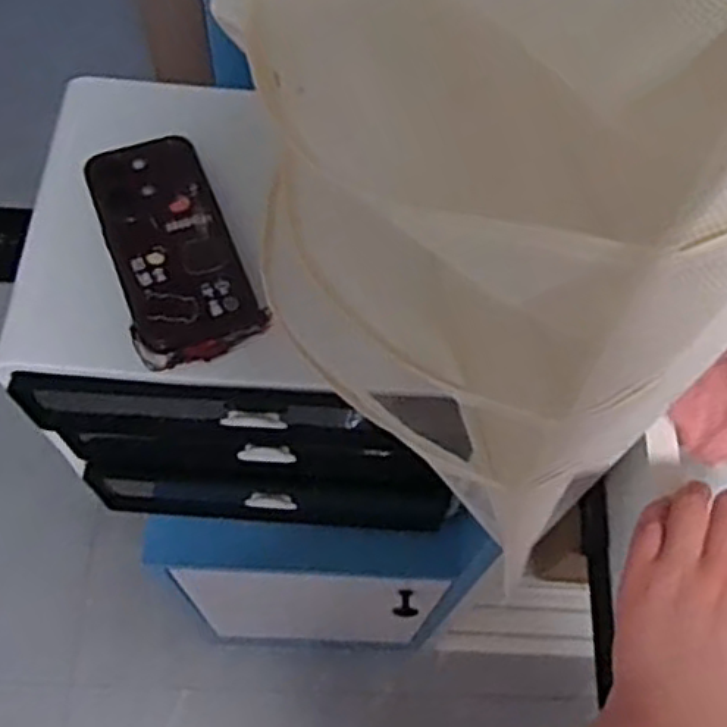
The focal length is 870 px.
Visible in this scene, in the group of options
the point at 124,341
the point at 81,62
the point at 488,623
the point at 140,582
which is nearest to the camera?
the point at 124,341

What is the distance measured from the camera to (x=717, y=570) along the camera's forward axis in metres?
0.412

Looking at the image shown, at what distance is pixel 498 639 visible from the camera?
1213mm

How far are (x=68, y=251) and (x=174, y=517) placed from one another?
13.25 inches

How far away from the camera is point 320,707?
1.431 m

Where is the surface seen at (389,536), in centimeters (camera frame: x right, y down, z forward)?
(2.6, 16.8, 86.2)

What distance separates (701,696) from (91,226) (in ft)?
1.527

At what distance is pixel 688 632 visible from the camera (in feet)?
1.310

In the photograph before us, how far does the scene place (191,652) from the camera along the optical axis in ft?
4.498

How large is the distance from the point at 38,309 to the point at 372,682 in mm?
1065

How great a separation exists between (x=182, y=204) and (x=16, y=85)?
121.8 centimetres

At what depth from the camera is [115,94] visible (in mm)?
627

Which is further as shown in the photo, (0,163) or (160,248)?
(0,163)

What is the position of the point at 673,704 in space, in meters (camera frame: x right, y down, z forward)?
(0.137, 0.150, 0.391)

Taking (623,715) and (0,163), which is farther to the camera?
(0,163)

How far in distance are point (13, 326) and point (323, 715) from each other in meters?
1.043

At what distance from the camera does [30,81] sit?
1608 mm

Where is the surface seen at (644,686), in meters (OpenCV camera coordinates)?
(0.125, 0.144, 0.396)

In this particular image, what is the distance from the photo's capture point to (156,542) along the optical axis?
86.4 cm

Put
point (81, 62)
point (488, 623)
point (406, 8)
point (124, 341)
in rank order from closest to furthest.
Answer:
point (406, 8) < point (124, 341) < point (488, 623) < point (81, 62)

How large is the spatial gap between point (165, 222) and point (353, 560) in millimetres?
415

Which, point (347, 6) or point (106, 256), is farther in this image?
point (106, 256)

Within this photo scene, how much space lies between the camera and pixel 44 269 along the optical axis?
593mm
